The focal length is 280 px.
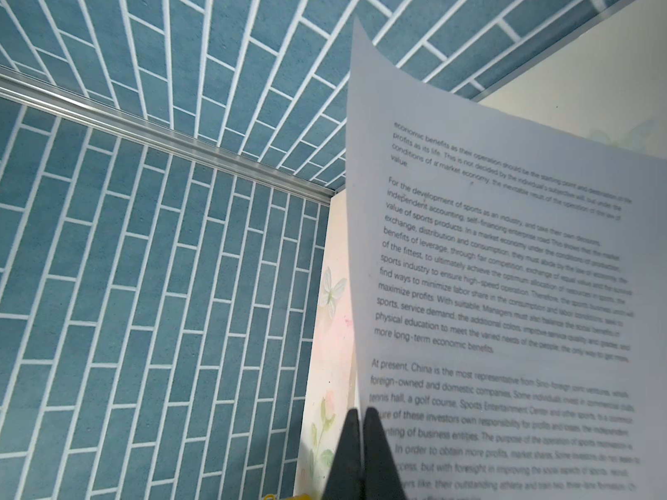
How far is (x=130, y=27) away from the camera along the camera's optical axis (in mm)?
370

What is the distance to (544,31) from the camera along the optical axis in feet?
0.906

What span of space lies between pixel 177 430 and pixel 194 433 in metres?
0.032

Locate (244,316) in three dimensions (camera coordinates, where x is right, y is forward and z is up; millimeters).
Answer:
(-190, 624, -136)

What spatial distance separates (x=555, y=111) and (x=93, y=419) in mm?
763

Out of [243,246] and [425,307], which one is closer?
[425,307]

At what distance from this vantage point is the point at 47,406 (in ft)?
1.565

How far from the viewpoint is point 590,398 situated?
0.437 feet

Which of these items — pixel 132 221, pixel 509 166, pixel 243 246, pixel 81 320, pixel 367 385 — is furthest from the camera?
pixel 243 246

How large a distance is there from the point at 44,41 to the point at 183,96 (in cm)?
16.0

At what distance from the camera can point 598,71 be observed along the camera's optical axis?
22.6 centimetres

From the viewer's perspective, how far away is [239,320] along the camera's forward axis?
61.8cm

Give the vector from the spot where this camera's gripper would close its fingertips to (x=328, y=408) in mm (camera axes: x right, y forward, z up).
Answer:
(-14, 416, -219)

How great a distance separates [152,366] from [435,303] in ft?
1.944

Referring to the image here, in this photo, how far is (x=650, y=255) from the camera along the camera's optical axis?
15.4cm

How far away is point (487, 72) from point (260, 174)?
0.482 metres

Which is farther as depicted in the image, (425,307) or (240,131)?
(240,131)

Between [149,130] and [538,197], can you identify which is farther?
[149,130]

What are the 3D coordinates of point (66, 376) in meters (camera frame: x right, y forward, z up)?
(-0.431, 0.491, -0.193)

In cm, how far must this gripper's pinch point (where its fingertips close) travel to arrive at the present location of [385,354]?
2.5

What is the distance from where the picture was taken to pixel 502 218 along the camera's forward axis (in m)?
0.140

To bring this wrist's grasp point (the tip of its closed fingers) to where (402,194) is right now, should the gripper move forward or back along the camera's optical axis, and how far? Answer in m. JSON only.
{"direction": "forward", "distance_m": 0.033}

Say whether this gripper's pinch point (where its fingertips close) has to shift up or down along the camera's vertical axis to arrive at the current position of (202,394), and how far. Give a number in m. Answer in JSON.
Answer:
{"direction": "down", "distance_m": 0.215}

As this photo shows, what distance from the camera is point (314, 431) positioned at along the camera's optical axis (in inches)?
21.05

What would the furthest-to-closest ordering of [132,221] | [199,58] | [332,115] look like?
[132,221] → [332,115] → [199,58]

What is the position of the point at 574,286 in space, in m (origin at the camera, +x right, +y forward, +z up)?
(0.133, 0.143, -0.019)

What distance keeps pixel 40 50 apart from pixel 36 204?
0.703 feet
